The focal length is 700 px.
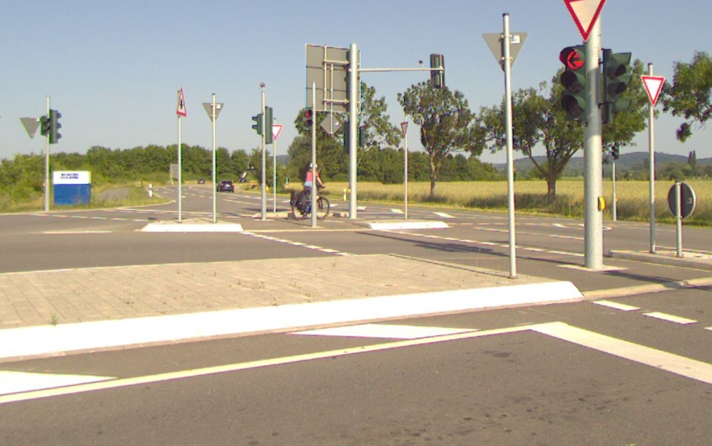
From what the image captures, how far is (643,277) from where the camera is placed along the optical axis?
382 inches

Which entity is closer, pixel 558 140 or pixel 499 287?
pixel 499 287

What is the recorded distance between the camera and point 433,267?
370 inches

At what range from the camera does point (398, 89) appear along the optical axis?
5759cm

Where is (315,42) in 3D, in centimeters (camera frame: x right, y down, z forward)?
(-148, -620, 2461)

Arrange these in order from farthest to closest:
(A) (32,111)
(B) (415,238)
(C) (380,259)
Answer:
1. (A) (32,111)
2. (B) (415,238)
3. (C) (380,259)

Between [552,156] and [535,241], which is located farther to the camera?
[552,156]

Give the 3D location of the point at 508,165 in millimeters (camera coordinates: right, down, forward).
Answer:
(1954, -717, 9018)

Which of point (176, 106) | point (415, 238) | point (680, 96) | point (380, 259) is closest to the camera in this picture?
point (380, 259)

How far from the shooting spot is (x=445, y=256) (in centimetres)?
1184

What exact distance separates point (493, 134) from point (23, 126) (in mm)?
35660

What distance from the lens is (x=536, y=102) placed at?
47.4 m

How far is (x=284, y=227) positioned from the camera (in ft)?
58.0

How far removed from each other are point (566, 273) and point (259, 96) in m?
14.3

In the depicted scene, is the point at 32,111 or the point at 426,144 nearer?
the point at 32,111

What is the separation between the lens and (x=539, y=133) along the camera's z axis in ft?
157

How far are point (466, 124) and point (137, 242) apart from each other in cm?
4102

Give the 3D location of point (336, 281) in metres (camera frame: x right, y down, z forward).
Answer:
(-0.23, 0.63, 7.96)

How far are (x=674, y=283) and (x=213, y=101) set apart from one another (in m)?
12.5

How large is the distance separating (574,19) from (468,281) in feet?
17.3

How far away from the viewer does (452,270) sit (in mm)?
9120

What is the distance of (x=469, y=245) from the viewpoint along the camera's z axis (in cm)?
1404

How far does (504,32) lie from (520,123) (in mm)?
40931
